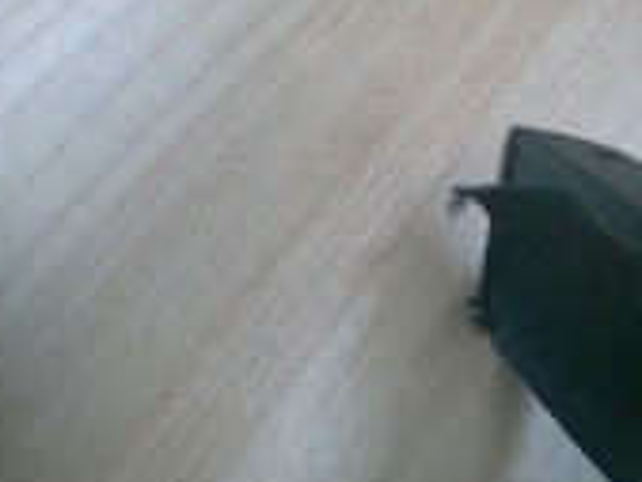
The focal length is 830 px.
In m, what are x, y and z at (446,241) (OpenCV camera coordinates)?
(0.016, 0.000, 0.115)

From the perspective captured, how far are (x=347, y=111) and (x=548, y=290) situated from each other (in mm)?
41

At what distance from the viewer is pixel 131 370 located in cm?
10.1

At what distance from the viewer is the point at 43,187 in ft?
0.346

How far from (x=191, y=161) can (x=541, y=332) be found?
1.90 inches

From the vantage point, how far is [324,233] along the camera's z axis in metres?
0.112

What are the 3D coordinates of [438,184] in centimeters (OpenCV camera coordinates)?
(1.5, -0.8, 11.7)

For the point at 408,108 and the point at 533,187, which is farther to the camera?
the point at 408,108

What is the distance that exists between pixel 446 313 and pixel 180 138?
0.042 meters

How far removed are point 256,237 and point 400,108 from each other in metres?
0.028

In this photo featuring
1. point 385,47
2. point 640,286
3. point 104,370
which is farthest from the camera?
point 385,47

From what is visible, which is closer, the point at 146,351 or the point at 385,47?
the point at 146,351

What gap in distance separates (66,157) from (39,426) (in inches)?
1.40

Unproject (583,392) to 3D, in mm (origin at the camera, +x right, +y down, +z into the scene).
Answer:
(24, 14, 87)

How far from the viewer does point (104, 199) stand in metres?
0.107

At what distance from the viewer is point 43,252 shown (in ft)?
0.337

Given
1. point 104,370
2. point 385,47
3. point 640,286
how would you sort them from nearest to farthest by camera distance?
point 640,286, point 104,370, point 385,47

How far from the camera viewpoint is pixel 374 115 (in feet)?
0.389

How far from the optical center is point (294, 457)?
4.03 inches

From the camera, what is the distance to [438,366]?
110mm

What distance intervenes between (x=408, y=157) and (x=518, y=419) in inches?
1.43

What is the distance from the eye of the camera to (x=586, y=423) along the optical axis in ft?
0.283

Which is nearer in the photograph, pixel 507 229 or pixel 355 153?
pixel 507 229
